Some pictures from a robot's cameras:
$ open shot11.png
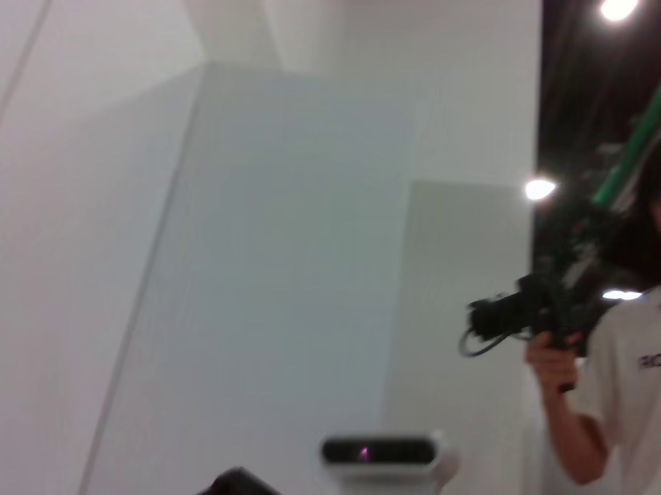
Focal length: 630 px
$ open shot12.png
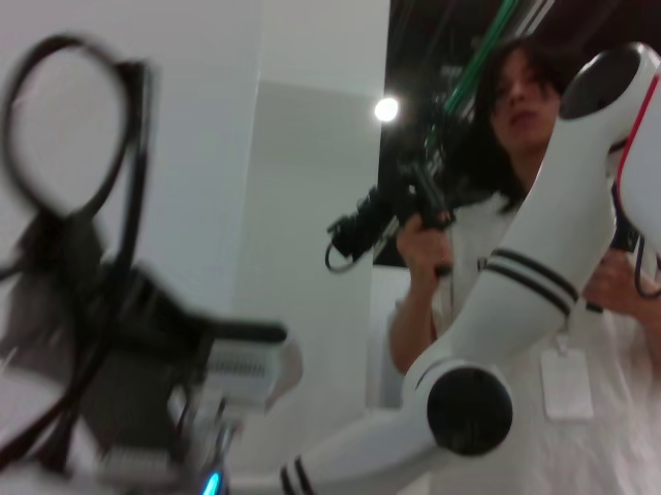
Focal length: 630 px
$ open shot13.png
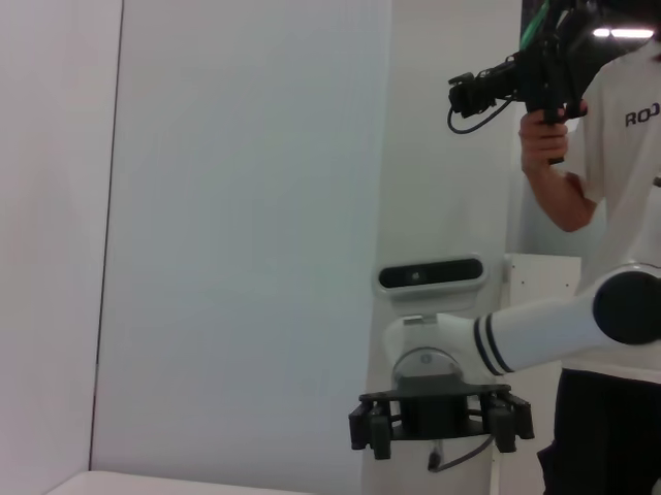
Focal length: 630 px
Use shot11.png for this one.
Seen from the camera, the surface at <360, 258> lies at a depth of 98.9 centimeters.
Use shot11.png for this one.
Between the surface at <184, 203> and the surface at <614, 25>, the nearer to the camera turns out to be the surface at <184, 203>.
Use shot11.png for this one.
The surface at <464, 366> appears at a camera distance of 185.7 centimeters.
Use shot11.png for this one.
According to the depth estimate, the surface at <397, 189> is 104.6 centimeters from the camera.
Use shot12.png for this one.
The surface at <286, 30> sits 220.4 centimeters from the camera.
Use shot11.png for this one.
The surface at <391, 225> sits 101.3 centimeters from the camera.
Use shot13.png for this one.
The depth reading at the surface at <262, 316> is 88.6 centimeters.
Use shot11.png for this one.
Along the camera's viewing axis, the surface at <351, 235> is 100.8 centimeters out.
